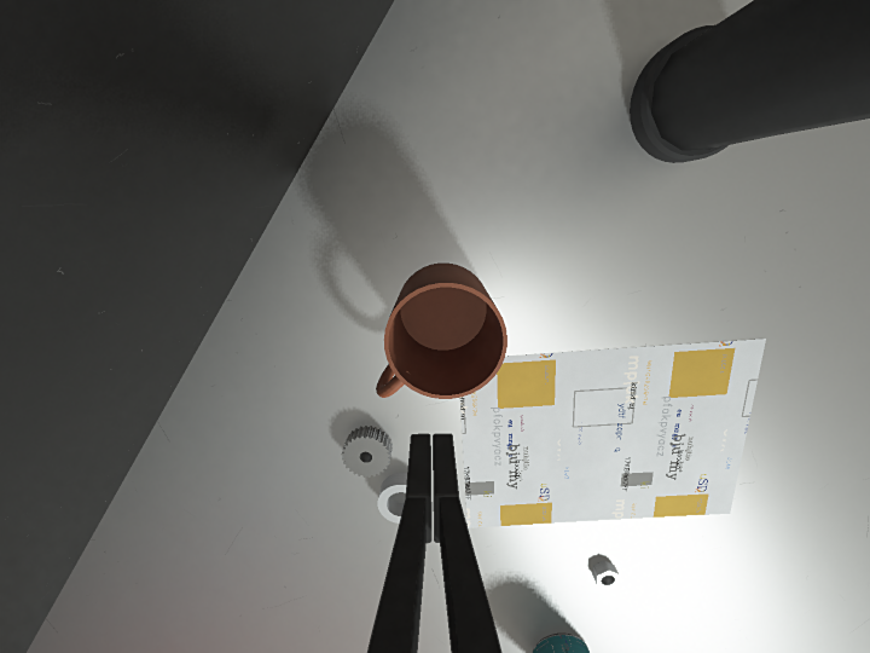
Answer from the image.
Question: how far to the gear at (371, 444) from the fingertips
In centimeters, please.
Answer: 22.3 cm

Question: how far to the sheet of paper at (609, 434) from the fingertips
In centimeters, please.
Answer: 29.5 cm

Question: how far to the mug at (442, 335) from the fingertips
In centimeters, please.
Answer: 19.3 cm

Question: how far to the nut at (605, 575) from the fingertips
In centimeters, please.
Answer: 40.3 cm

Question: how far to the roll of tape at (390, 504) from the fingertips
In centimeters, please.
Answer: 28.1 cm

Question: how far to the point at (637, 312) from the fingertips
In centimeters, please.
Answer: 27.5 cm

